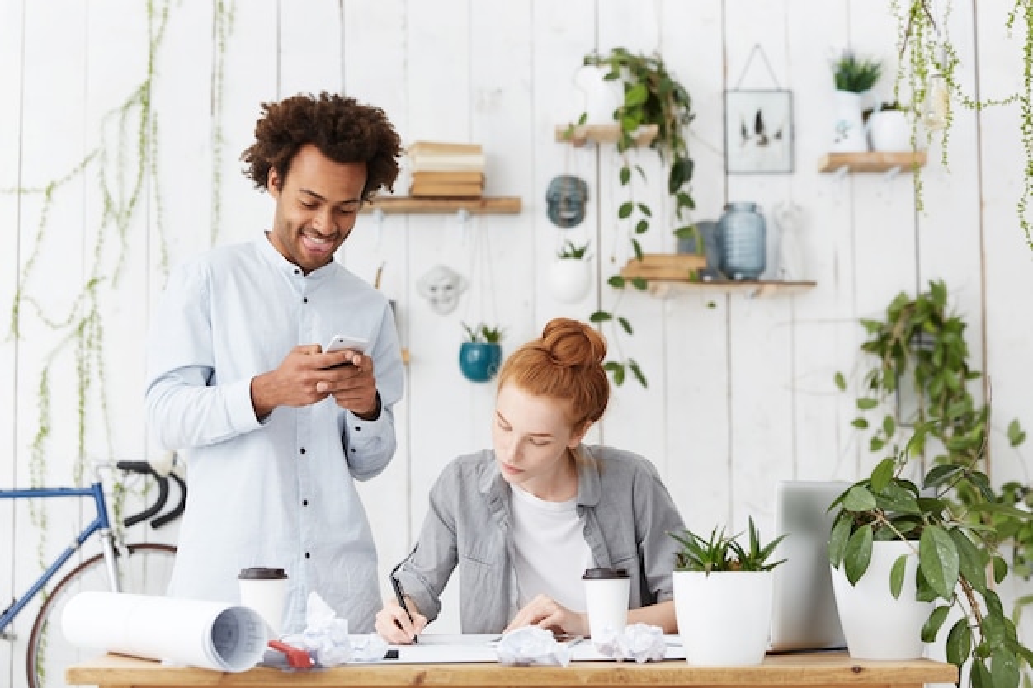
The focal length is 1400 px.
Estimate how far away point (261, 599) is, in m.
1.812
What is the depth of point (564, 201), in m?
4.098
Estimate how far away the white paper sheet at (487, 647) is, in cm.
183.7
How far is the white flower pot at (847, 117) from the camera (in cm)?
409.4
